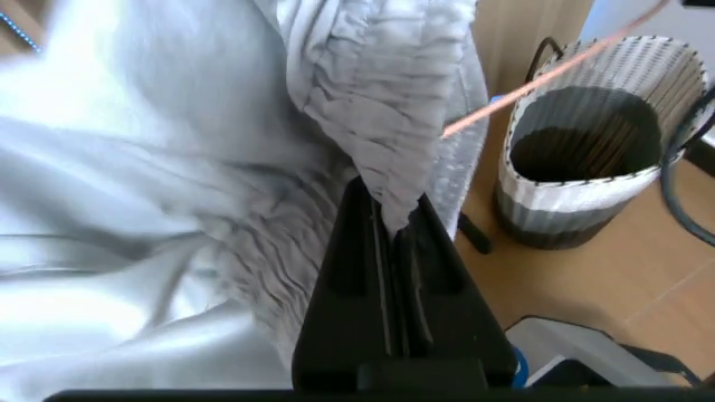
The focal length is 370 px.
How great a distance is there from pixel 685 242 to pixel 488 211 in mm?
558

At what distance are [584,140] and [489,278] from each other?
479 millimetres

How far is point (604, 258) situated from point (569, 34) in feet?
2.255

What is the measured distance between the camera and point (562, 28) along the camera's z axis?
1.056 metres

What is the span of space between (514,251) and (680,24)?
82.3 centimetres

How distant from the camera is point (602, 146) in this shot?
1.014 meters

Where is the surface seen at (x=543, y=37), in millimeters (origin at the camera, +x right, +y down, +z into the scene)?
(544, -472, 1034)

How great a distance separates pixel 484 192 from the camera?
1219 millimetres

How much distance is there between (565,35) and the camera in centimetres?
108.8

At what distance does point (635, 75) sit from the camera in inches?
32.82

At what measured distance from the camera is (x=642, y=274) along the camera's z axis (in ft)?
3.384

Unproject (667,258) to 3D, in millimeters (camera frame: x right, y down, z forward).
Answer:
(912, 167, 1043)

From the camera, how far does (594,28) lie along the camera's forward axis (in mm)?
1097

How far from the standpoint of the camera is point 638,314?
0.985 meters

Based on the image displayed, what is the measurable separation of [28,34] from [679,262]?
1555mm

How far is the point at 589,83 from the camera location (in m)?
0.843

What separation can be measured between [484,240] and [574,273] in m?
0.270

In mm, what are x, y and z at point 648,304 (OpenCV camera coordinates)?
(816, 286, 994)
